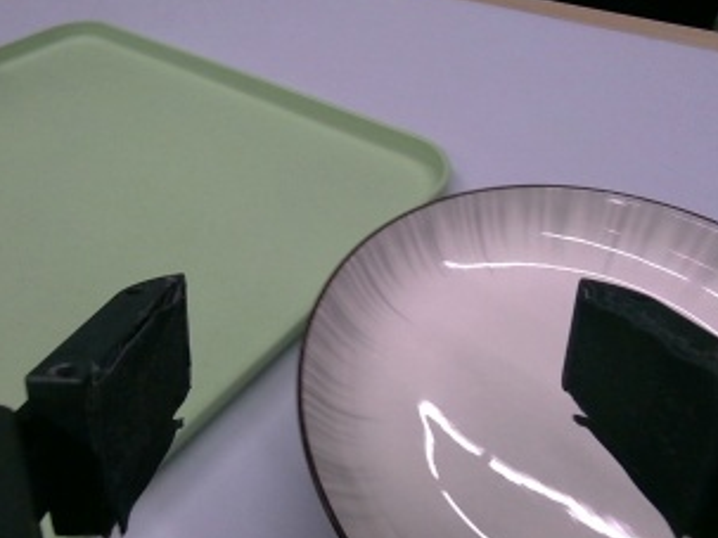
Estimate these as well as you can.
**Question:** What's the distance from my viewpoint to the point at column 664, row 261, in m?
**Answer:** 0.207m.

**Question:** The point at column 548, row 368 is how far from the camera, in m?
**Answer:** 0.192m.

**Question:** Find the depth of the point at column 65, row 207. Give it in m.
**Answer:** 0.266m.

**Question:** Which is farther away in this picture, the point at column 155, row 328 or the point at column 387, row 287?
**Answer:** The point at column 387, row 287.

